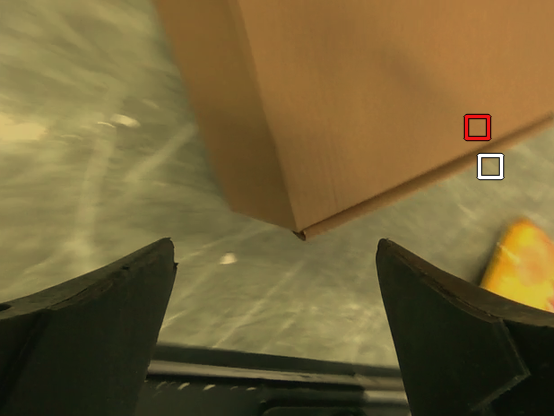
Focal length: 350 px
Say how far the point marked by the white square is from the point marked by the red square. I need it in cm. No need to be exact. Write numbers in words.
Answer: fourteen centimetres
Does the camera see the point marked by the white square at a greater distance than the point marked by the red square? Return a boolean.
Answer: true
